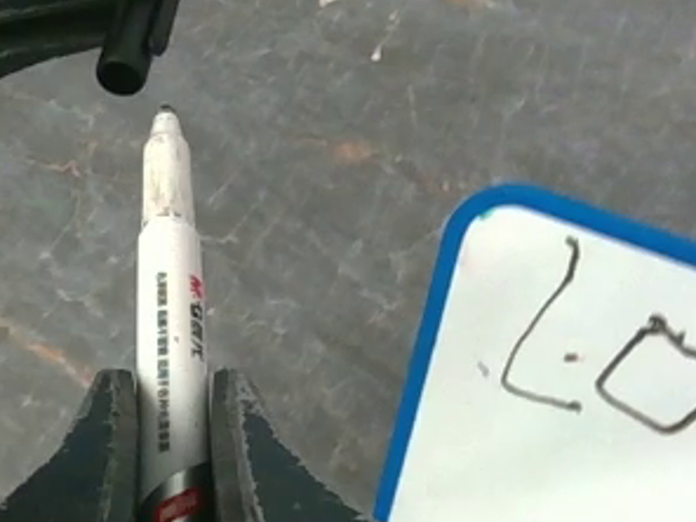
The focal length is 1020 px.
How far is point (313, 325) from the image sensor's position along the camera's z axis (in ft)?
1.533

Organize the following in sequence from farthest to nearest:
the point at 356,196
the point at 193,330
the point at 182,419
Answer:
1. the point at 356,196
2. the point at 193,330
3. the point at 182,419

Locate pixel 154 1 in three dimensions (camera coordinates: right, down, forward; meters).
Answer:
(-0.043, -0.057, 0.218)

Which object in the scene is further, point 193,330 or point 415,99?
point 415,99

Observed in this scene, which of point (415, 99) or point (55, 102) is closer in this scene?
point (415, 99)

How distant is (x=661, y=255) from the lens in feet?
0.885

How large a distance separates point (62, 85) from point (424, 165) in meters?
0.213

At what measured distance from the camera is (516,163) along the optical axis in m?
0.484

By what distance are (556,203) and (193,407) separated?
175mm

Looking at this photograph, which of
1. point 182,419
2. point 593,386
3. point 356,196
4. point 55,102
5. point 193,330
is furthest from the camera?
point 55,102

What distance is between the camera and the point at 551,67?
0.503m

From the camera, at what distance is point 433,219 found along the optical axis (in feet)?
1.574

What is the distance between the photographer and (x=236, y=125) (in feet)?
1.713

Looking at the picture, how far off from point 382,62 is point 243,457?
1.429 ft

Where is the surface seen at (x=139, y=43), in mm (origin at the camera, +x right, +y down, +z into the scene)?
(-45, -47, 214)

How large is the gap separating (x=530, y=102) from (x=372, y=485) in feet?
0.643

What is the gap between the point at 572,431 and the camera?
0.299m

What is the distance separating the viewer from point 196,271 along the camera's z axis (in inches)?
5.97

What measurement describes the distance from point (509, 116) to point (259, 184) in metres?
0.123

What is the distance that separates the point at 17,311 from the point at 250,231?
0.415 feet

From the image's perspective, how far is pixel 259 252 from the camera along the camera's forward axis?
489 mm

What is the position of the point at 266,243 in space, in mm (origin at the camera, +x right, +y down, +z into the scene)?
(-41, -8, 490)

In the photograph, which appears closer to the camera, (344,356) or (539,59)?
(344,356)
